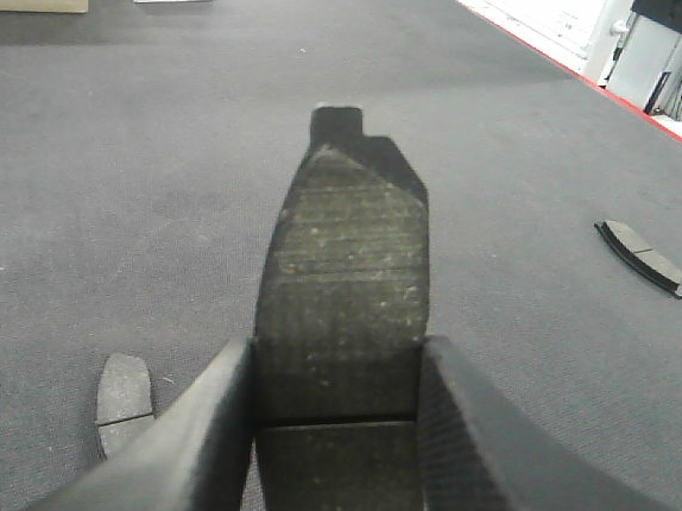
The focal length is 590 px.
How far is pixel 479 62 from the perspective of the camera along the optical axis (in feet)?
3.267

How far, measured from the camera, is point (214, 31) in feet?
2.961

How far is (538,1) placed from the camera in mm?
1112

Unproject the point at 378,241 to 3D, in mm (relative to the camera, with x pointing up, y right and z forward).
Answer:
(3, 7, 113)

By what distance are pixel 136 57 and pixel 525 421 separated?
814mm

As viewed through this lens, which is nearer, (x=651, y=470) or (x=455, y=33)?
(x=651, y=470)

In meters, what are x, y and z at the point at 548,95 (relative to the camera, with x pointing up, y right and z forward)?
(0.255, 0.330, 0.928)

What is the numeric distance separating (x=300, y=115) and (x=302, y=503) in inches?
25.88

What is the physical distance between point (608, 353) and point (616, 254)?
0.494ft

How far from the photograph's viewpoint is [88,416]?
378 millimetres

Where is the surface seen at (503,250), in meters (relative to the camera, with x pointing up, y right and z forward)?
(0.006, 0.162, 0.588)

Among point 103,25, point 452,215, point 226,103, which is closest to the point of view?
point 452,215

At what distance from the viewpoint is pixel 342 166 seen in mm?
113

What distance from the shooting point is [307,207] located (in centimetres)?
11.3

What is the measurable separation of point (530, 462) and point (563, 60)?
1130mm

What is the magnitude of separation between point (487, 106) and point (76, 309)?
2.104 ft

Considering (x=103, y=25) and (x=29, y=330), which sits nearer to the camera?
(x=29, y=330)

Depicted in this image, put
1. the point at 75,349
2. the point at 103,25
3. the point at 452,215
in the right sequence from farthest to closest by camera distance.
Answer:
the point at 103,25
the point at 452,215
the point at 75,349

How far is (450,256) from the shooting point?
565 mm

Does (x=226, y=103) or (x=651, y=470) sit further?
(x=226, y=103)

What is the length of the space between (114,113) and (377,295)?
63.6 cm

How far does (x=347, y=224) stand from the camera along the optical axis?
0.113 m

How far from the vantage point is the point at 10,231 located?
1.613 ft
